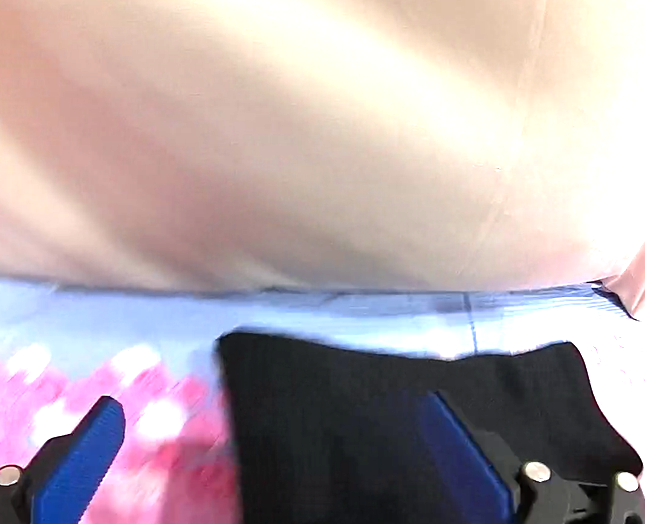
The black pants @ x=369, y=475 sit 21 centimeters from the camera.
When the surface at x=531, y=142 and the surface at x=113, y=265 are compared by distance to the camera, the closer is the surface at x=531, y=142.
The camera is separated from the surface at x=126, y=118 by 18 centimeters.
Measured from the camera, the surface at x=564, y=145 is 22 centimeters away.
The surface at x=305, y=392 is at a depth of 25 centimeters.
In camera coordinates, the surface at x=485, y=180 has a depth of 23 centimeters.
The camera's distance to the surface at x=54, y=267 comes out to 30 centimeters.
